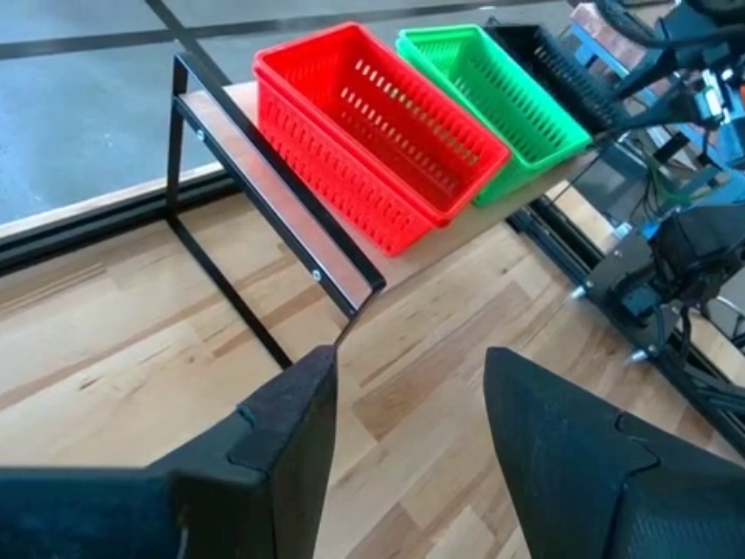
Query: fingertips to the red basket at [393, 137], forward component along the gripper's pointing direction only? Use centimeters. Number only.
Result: 28.1
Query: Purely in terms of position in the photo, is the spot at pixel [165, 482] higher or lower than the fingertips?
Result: lower
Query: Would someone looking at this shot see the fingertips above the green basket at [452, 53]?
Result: no
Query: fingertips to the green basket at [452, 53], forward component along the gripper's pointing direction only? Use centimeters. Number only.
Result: 40.9
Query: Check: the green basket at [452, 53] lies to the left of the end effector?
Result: no
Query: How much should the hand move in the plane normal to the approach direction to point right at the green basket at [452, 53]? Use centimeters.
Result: right 6.0, up 9.8
